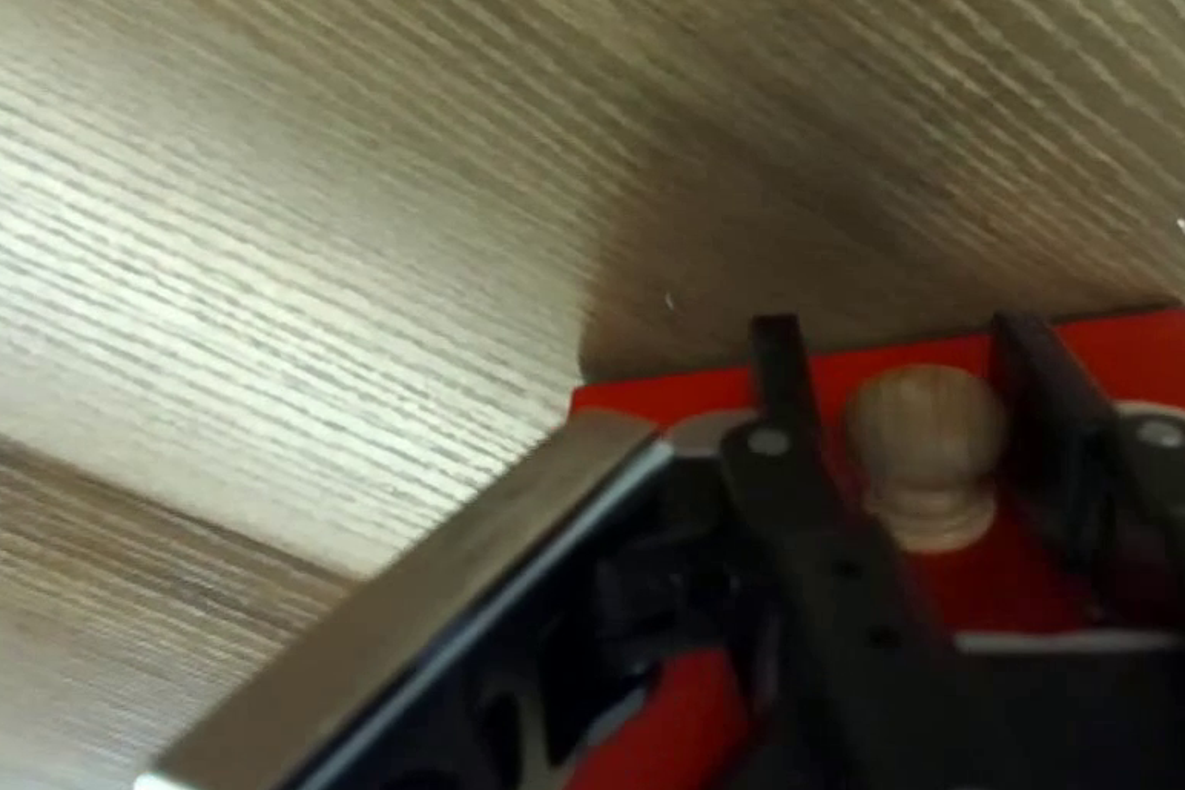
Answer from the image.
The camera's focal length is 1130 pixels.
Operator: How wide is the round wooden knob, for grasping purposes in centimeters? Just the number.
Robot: 2.0
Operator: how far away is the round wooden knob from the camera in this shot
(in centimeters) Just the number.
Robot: 16.1
